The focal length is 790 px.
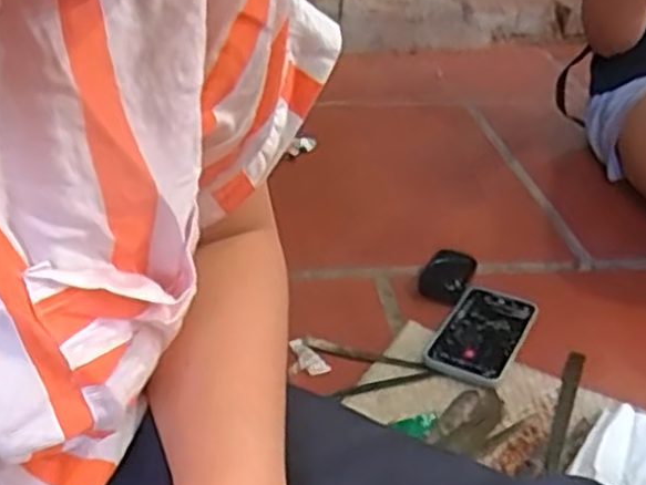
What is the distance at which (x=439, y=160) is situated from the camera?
1209 mm

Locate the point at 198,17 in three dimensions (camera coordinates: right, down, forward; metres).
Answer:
(-0.040, -0.073, 0.253)

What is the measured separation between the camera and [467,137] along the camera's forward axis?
49.54 inches

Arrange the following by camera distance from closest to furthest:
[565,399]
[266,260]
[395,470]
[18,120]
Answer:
[18,120] < [395,470] < [266,260] < [565,399]

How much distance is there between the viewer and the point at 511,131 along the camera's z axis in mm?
1266

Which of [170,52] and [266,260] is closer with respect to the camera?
[170,52]

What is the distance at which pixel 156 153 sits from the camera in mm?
257

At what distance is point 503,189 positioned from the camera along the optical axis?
3.665 ft

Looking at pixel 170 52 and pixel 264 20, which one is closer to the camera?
pixel 170 52

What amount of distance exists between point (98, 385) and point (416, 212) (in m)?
0.84

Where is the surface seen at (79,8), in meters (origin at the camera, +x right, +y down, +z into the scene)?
(-0.071, -0.069, 0.228)

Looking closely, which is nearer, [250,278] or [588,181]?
[250,278]

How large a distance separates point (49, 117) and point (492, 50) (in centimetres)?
145.2

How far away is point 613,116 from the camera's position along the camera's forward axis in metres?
1.06

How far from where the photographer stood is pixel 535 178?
1.14 metres

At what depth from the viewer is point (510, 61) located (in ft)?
5.13

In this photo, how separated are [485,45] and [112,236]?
4.710ft

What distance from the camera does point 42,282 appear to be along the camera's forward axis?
0.24 m

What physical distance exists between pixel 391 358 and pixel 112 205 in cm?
57.0

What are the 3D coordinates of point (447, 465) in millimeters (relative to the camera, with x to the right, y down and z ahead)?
(56, 101, 356)

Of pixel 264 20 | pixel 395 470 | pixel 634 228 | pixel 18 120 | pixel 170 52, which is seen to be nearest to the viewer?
pixel 18 120

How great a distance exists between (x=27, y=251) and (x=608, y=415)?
61.4 cm

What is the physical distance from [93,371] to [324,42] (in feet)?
0.59
